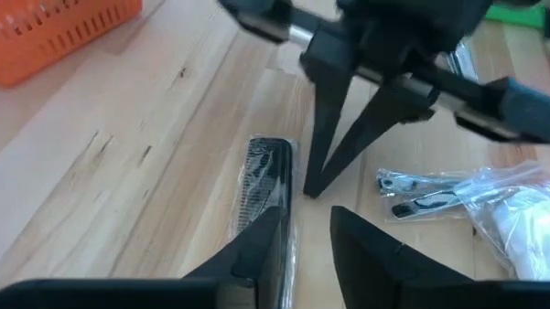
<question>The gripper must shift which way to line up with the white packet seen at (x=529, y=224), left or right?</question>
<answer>right</answer>
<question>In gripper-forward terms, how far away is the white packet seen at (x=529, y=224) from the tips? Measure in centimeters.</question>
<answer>5.1</answer>
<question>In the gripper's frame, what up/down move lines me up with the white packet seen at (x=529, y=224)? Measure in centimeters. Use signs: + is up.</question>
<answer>-3.3</answer>
